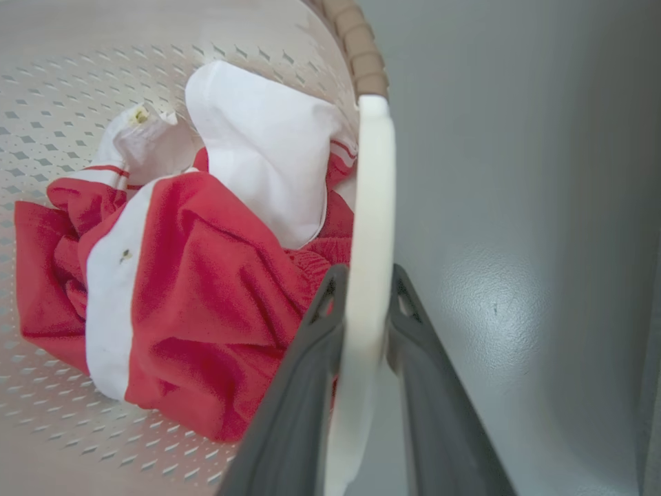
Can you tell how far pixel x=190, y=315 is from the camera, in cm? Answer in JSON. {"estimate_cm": 13.4}
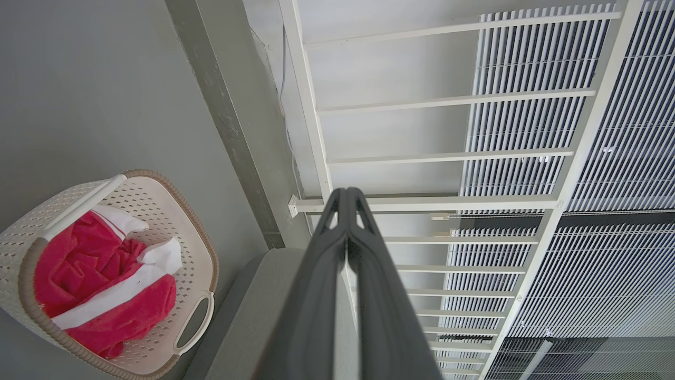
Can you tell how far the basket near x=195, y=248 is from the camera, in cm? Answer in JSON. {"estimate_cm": 49.5}
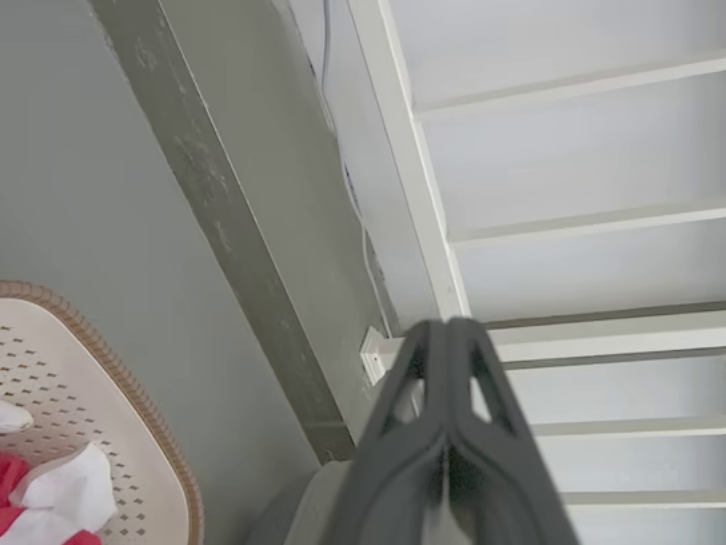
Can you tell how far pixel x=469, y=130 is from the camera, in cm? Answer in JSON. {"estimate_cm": 105.8}
